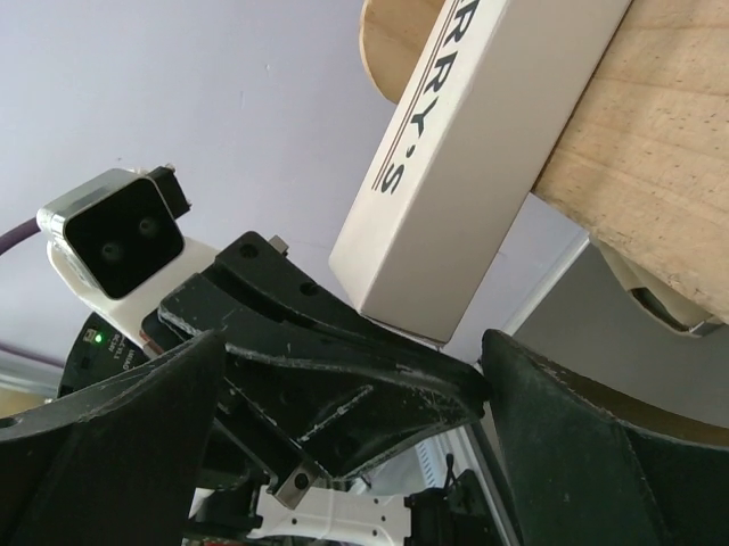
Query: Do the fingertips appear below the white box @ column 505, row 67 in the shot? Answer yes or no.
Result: yes
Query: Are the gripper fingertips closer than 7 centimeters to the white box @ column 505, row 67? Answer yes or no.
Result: no
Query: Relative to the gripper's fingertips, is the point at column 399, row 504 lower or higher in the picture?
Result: lower
